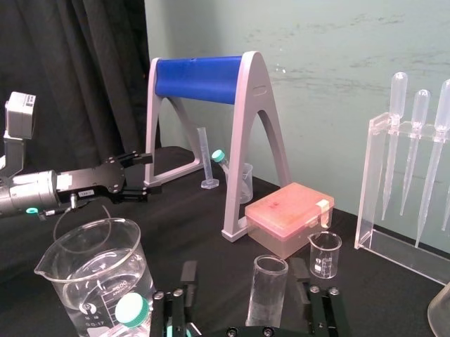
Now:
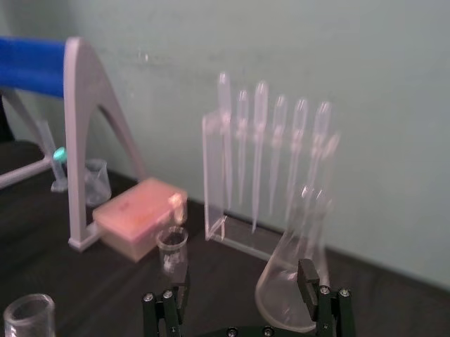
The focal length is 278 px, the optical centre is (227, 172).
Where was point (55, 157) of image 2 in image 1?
[213, 157]
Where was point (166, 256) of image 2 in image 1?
[317, 259]
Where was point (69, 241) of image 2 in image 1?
[222, 231]
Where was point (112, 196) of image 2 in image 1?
[255, 197]
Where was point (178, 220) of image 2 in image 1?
[323, 227]
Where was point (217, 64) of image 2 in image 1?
[362, 72]
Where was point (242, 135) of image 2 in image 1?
[415, 138]
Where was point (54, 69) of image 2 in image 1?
[227, 80]
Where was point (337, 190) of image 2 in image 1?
out of view
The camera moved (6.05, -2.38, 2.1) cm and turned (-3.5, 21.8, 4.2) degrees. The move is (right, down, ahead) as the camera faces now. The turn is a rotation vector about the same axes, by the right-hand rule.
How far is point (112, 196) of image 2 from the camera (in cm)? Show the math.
Same point in image 1: (255, 197)
Lens distortion: small
With the camera's turn undone = (255, 197) rotated by (3.5, -21.8, -4.2) degrees = (148, 182)
Disparity in x = 148 - 112 = 36 px
Pixels from centre = 148 - 227 = -79 px
Depth = (focal length * move right - pixels from centre * move ahead) / disparity = (278 * 6.05 - (-79) * 2.1) / 36 = (1681.9 - (-165.9)) / 36 = 1847.8 / 36 = 51.3 cm
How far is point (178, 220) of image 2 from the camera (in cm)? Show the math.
Same point in image 1: (323, 227)
Lens distortion: small
With the camera's turn undone = (323, 227) rotated by (3.5, -21.8, -4.2) degrees = (216, 204)
Disparity in x = 216 - 178 = 38 px
Pixels from centre = 216 - 227 = -11 px
Depth = (focal length * move right - pixels from centre * move ahead) / disparity = (278 * 6.05 - (-11) * 2.1) / 38 = (1681.9 - (-23.1)) / 38 = 1705 / 38 = 44.9 cm
